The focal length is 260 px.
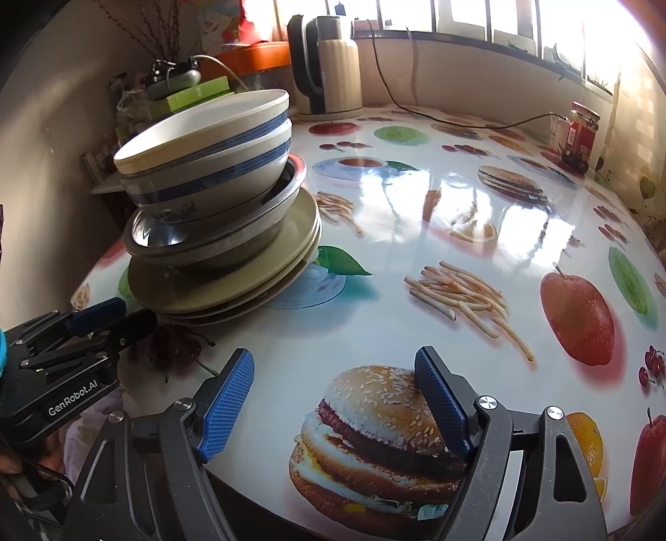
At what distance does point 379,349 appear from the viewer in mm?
127

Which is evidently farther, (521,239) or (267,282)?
(521,239)

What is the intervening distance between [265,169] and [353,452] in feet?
0.46

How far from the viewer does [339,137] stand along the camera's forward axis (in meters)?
0.35

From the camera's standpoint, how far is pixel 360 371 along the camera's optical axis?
120 mm

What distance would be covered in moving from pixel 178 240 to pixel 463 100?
2.291 ft

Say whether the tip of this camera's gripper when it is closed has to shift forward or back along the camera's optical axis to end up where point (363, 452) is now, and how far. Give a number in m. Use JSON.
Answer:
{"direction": "back", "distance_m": 0.036}

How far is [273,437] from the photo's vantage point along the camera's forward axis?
0.334 ft

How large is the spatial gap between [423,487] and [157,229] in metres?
0.21

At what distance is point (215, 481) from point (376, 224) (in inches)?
7.93

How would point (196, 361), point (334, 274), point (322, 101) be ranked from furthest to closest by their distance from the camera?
point (322, 101)
point (334, 274)
point (196, 361)

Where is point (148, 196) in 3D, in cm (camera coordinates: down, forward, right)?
(-4.1, 9.4, -8.8)

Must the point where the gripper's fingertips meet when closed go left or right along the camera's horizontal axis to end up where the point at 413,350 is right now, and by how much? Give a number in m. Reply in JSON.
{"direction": "right", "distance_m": 0.041}

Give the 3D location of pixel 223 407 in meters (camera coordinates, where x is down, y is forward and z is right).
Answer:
(0.045, 0.078, -0.039)

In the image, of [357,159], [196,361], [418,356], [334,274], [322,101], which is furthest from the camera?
[322,101]

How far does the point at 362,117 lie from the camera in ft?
1.43

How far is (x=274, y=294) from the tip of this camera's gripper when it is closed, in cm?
4.6

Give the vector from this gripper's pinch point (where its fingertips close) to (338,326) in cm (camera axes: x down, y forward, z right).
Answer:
(-1.2, 1.0, 0.2)

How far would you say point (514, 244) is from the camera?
16.7 centimetres

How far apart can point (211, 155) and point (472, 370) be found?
16.0cm

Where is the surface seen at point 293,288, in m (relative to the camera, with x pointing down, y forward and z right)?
(0.004, 0.161, -0.025)

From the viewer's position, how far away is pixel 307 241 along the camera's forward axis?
0.15 m

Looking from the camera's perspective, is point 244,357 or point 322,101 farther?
point 322,101

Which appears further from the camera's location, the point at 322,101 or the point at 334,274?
the point at 322,101

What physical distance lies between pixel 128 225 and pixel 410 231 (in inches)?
8.03

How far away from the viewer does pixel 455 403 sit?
0.236 feet

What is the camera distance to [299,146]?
1.109ft
